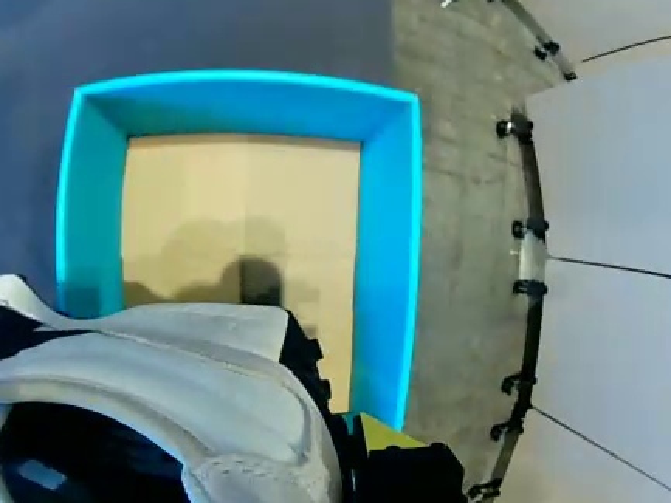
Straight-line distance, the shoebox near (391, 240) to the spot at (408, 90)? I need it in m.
1.21 m.
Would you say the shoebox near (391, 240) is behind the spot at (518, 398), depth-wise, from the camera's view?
Nope.
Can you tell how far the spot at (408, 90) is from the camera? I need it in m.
1.27 m.
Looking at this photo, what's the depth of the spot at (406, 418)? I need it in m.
1.34 m.
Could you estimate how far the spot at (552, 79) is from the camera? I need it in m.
1.54 m.
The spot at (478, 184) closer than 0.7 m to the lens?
Nope.
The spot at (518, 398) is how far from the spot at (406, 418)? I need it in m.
0.76 m.
